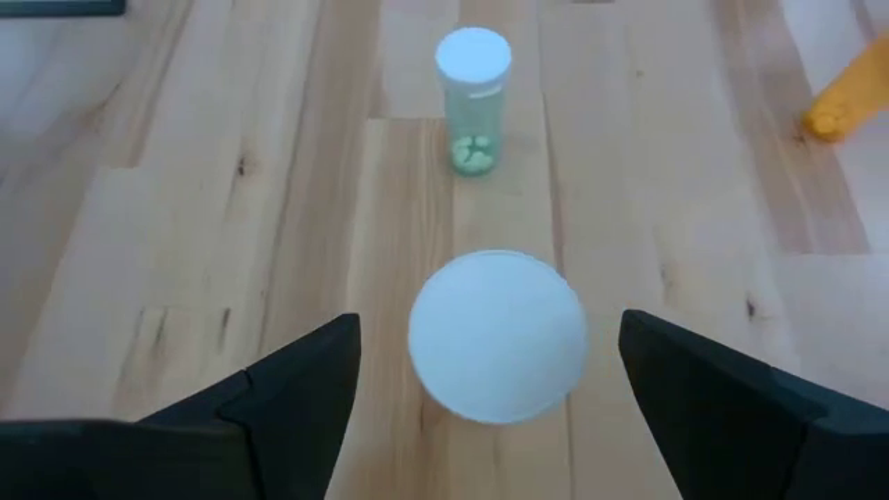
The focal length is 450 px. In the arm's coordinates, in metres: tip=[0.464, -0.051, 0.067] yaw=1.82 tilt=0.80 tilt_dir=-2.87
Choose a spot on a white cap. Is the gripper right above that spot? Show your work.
White cap: at (496, 334)
Where the gripper would land: (489, 337)
Offset right in the picture ≈ 0.001 m
Offset up in the picture ≈ 0.001 m
Picture right, in the arm's axes = (cos(yaw), sin(yaw)) = (cos(1.82), sin(1.82)) = (-0.247, 0.969)
Picture up, in the arm's axes = (-sin(yaw), cos(yaw)) = (-0.969, -0.247)
Move = offset right * picture right + offset up * picture up = 0.001 * (-0.247, 0.969) + 0.001 * (-0.969, -0.247) = (-0.001, 0.001) m
New position = tip + move = (0.464, -0.051) + (-0.001, 0.001) = (0.463, -0.050) m
Distance to move = sqrt((-0.001)^2 + 0.001^2) = 0.001 m
Lined up (within 0.02 m)? 0.001 < 0.02, so yes
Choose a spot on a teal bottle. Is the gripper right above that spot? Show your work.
Teal bottle: at (472, 100)
Where the gripper would land: (489, 337)
Offset right in the picture ≈ -0.003 m
Offset up in the picture ≈ 0.090 m
Picture right, in the arm's axes = (cos(yaw), sin(yaw)) = (cos(1.82), sin(1.82)) = (-0.247, 0.969)
Picture up, in the arm's axes = (-sin(yaw), cos(yaw)) = (-0.969, -0.247)
Move = offset right * picture right + offset up * picture up = -0.003 * (-0.247, 0.969) + 0.090 * (-0.969, -0.247) = (-0.086, -0.025) m
New position = tip + move = (0.464, -0.051) + (-0.086, -0.025) = (0.378, -0.076) m
Distance to move = sqrt((-0.086)^2 + (-0.025)^2) = 0.090 m
Lined up (within 0.02 m)? 0.090 >= 0.02, so no
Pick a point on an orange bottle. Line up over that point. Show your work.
Orange bottle: at (848, 97)
Where the gripper would land: (489, 337)
Offset right in the picture ≈ 0.164 m
Offset up in the picture ≈ 0.117 m
Picture right, in the arm's axes = (cos(yaw), sin(yaw)) = (cos(1.82), sin(1.82)) = (-0.247, 0.969)
Picture up, in the arm's axes = (-sin(yaw), cos(yaw)) = (-0.969, -0.247)
Move = offset right * picture right + offset up * picture up = 0.164 * (-0.247, 0.969) + 0.117 * (-0.969, -0.247) = (-0.154, 0.130) m
New position = tip + move = (0.464, -0.051) + (-0.154, 0.130) = (0.310, 0.079) m
Distance to move = sqrt((-0.154)^2 + 0.130^2) = 0.202 m
Lined up before the move (within 0.02 m)? 0.202 >= 0.02, so no
